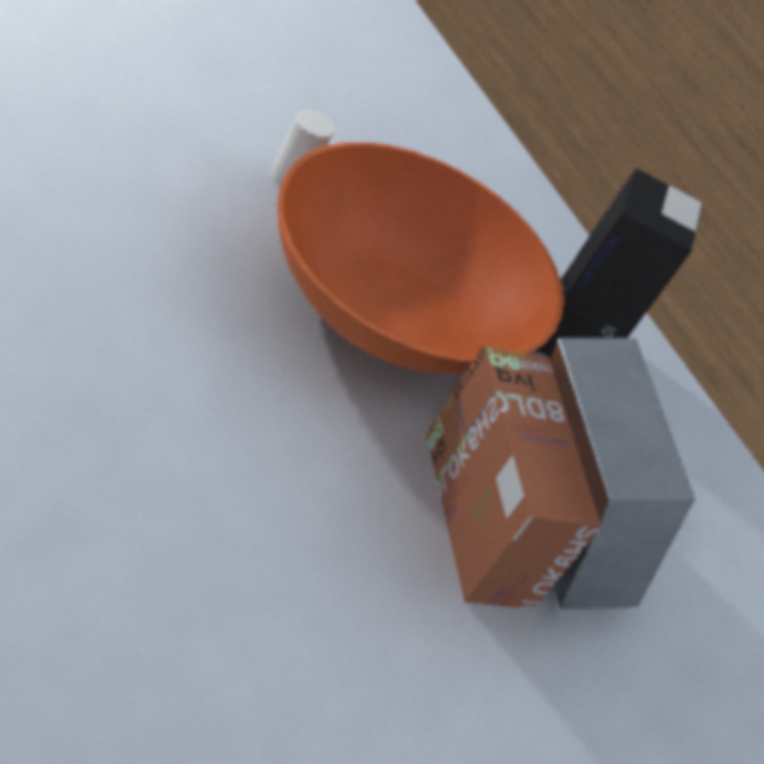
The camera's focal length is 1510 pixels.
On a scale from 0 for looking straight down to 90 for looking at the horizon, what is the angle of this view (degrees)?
50°
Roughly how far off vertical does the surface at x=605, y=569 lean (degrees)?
0°
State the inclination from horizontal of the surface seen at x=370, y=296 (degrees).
0°
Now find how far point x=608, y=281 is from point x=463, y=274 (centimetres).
8.3 cm
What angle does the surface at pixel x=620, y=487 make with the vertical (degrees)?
76°
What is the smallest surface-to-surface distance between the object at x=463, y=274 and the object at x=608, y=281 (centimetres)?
0.4 cm
